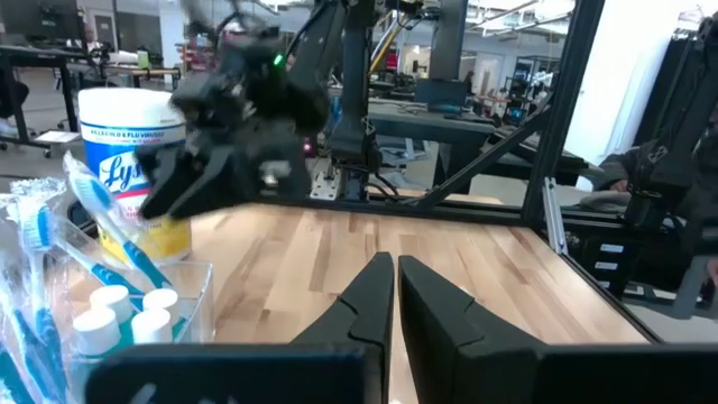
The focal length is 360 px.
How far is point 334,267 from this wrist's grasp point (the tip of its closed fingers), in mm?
411

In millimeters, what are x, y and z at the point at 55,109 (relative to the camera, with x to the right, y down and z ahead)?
(-3025, -949, 3546)

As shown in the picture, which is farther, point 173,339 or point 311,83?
point 311,83

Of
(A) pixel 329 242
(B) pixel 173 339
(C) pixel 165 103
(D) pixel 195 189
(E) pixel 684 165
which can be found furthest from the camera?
(E) pixel 684 165

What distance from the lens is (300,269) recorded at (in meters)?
0.50

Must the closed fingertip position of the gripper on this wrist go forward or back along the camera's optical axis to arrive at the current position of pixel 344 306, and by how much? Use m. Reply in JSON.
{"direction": "back", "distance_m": 0.038}

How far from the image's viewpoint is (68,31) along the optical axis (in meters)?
3.21

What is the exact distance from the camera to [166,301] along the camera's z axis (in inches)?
10.14

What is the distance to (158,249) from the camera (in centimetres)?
44.7

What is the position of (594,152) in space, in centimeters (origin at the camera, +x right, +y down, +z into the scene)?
(232.2, -53.5, 360.6)

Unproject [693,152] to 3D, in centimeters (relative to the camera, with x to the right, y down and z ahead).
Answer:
(62.5, -10.1, 67.7)

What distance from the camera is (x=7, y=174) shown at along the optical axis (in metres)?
2.77

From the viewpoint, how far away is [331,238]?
0.59m

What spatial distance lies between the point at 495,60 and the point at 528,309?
13.145 feet

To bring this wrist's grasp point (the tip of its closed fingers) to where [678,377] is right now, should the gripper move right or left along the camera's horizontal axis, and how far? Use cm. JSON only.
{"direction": "right", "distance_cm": 2.1}

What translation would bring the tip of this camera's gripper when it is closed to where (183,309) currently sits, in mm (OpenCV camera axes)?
(-143, 58, 160)

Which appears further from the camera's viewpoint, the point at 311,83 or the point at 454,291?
the point at 311,83

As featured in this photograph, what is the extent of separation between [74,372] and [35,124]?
4.46 meters

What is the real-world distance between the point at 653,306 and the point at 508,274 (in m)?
1.22

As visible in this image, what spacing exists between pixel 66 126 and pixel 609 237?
177.88 inches

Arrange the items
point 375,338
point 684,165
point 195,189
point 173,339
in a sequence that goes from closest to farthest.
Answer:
point 375,338, point 173,339, point 195,189, point 684,165

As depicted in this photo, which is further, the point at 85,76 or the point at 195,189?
the point at 85,76

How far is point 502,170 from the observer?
98.3cm

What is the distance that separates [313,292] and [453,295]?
0.39m

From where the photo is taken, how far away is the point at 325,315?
0.07 metres

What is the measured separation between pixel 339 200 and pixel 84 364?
52.7cm

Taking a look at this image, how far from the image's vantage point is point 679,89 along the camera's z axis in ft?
2.18
